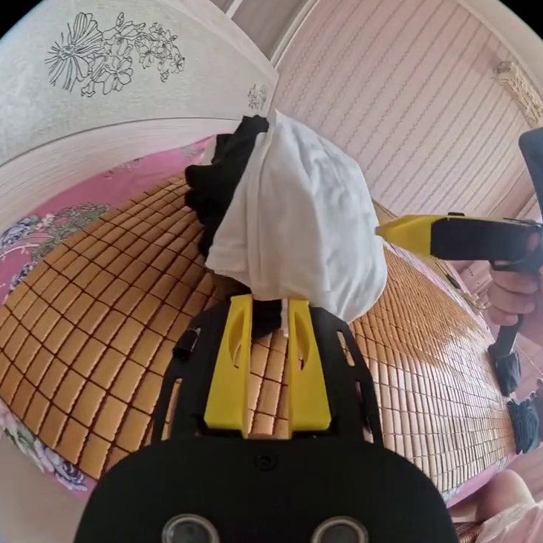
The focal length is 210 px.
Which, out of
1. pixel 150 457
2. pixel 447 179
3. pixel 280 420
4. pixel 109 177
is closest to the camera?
pixel 150 457

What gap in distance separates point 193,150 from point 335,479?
2.834 feet

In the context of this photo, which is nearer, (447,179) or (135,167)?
(135,167)

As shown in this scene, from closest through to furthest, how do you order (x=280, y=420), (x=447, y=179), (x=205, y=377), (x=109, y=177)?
(x=205, y=377) → (x=280, y=420) → (x=109, y=177) → (x=447, y=179)

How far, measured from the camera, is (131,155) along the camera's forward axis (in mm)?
450

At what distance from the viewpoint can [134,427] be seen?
0.423ft

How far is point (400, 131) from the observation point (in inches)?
51.70

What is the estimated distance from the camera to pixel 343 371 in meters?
0.073

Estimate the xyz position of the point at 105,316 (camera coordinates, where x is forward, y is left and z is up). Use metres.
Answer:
(0.188, 0.186, -0.045)

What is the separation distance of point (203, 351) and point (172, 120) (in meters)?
0.754

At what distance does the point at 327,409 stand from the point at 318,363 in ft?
0.065

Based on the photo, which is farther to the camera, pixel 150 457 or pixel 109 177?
pixel 109 177

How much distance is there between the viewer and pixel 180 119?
0.576 m

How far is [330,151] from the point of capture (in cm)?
29.4

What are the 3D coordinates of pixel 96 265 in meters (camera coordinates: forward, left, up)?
(0.225, 0.234, 0.015)

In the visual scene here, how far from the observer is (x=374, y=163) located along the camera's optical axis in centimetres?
153.5

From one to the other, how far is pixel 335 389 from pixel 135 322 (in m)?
0.224

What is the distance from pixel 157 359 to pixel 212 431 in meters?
0.170

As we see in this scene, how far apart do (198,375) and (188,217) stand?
364 mm

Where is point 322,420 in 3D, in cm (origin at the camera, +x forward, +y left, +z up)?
(5.6, -1.7, -4.8)

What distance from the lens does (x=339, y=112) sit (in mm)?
1331

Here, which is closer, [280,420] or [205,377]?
[205,377]

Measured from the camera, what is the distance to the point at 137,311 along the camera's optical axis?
0.212m
